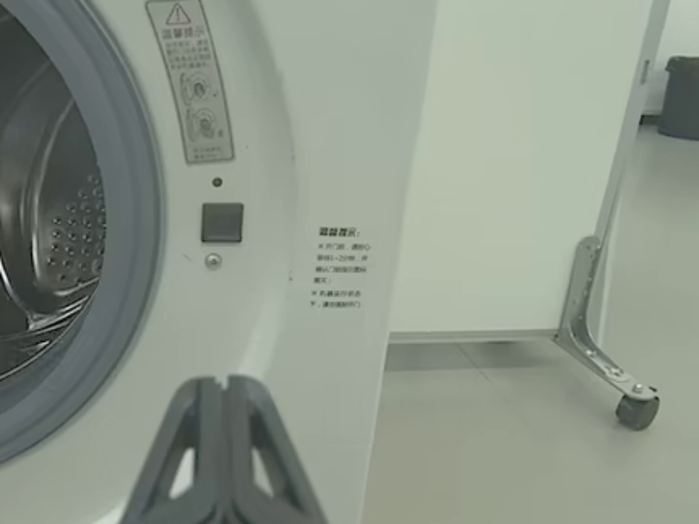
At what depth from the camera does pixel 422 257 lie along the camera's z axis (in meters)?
1.186

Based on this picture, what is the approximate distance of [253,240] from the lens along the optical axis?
0.415m

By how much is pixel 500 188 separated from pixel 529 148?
0.068 meters

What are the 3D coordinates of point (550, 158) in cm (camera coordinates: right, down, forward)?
(27.8, -14.6, 119.5)

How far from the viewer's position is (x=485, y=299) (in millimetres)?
1253

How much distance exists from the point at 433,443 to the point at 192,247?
0.746 metres

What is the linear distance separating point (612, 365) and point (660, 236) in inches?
38.16

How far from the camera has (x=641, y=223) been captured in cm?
216.6

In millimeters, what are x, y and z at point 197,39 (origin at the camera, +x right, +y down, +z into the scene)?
(-71, -104, 370)

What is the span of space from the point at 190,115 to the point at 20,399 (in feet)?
0.596

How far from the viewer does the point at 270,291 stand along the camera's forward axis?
42.3cm

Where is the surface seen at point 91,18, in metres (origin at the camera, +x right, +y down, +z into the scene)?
(-0.118, -0.112, 0.355)

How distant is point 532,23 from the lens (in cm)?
110.4

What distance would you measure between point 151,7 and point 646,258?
5.669 feet

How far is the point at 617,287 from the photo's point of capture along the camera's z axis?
1.713 metres

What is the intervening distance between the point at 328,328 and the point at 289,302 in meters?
0.027

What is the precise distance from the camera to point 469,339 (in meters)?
1.281

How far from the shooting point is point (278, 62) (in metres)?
0.369
